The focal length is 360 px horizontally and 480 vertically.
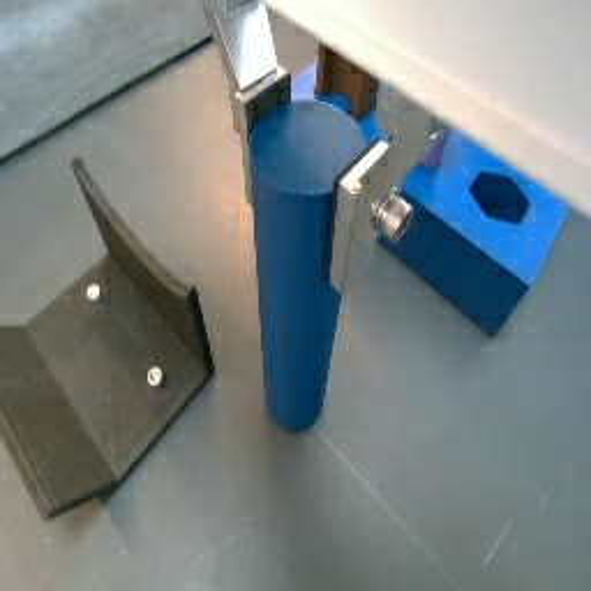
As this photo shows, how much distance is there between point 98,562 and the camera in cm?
19.8

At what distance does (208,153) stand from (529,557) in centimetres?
34.1

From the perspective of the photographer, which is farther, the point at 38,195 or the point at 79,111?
the point at 79,111

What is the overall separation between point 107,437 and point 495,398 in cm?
25.7

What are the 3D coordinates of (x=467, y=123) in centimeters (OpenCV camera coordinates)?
(3.5, -2.5, 7.0)

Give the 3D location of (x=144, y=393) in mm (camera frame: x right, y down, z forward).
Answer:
(-95, 48, 235)

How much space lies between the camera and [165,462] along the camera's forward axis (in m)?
0.223

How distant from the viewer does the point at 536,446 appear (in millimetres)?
233

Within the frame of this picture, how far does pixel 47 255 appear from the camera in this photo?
0.957ft

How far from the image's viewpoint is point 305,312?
5.86 inches

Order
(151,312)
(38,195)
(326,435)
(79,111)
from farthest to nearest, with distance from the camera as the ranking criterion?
(79,111) → (38,195) → (151,312) → (326,435)

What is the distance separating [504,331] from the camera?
27.1cm

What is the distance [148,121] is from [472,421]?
361mm

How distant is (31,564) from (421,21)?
0.260 meters

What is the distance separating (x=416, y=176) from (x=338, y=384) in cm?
13.1

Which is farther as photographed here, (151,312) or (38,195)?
(38,195)

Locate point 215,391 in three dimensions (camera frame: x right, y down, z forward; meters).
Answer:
(-0.050, 0.049, 0.244)

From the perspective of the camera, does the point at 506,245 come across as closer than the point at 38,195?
Yes

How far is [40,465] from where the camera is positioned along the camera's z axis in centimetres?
18.8

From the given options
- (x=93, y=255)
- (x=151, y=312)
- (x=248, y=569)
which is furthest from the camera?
(x=93, y=255)

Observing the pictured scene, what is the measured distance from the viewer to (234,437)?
0.758ft

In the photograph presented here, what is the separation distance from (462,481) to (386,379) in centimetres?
6.5

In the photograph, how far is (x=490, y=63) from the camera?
6.4 cm
